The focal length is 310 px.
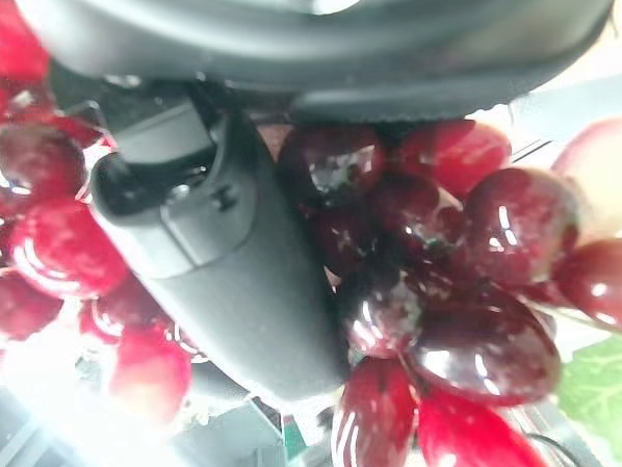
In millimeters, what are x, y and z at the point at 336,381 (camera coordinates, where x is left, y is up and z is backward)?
(-6, -38, -79)

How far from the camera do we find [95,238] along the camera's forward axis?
0.072m

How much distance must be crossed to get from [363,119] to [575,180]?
0.052 meters

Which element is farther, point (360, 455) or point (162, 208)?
point (360, 455)

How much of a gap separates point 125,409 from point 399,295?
0.083m

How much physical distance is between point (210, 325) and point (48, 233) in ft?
0.146

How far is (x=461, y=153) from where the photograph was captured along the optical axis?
0.077m

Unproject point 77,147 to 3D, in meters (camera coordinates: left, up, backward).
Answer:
(0.058, 0.022, -0.078)

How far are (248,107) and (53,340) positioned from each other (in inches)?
4.05

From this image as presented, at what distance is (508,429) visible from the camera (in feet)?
0.229

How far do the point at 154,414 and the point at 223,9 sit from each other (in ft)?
0.327

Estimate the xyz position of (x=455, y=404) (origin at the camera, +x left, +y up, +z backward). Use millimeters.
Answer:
(-34, -40, -74)

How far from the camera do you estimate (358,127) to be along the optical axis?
0.070 meters

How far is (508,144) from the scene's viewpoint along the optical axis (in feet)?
0.265

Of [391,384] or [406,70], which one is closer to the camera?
[406,70]

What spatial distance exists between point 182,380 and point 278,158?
68 mm

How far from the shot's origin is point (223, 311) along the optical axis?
2.38 inches

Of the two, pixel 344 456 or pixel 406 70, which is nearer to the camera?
pixel 406 70

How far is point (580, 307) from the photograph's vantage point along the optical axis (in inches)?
2.81

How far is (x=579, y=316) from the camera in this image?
0.243ft

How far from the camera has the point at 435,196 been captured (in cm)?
7.4
